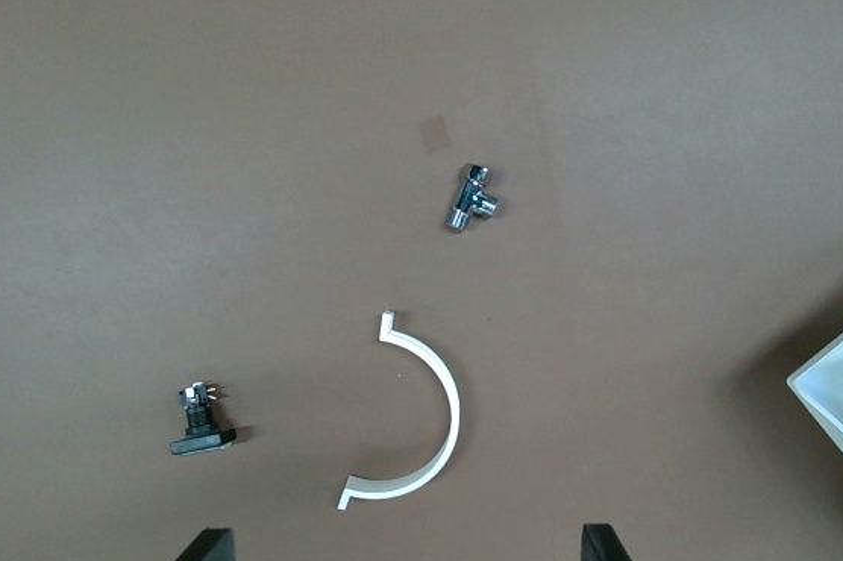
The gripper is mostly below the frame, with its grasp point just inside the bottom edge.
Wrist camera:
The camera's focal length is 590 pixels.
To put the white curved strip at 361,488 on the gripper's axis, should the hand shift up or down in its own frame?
down
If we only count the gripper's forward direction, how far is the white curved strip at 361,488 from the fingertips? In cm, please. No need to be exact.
38 cm
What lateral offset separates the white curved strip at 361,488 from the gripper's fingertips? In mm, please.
72 mm to the left
